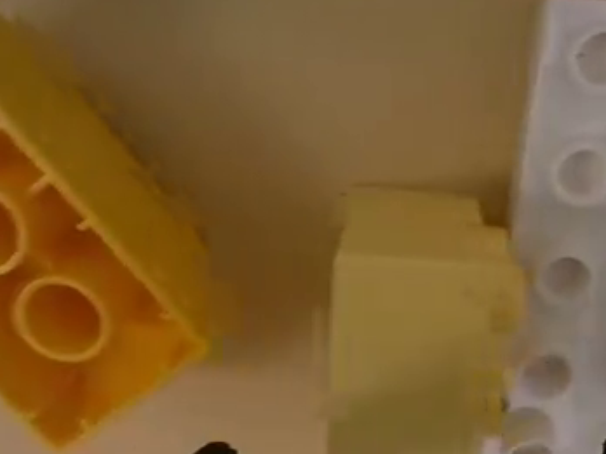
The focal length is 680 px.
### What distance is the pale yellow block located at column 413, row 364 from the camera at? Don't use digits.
Nine centimetres.

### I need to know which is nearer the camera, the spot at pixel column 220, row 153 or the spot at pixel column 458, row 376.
The spot at pixel column 458, row 376.

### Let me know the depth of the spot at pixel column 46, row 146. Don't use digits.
Nine centimetres.

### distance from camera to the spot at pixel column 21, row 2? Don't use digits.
Eleven centimetres.

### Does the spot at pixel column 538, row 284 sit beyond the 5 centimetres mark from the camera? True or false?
True.

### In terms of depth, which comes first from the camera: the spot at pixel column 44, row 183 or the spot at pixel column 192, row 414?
The spot at pixel column 44, row 183.

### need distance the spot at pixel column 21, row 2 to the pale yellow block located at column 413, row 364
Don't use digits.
Eight centimetres.

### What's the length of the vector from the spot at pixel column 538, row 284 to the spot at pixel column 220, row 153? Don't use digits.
Six centimetres.

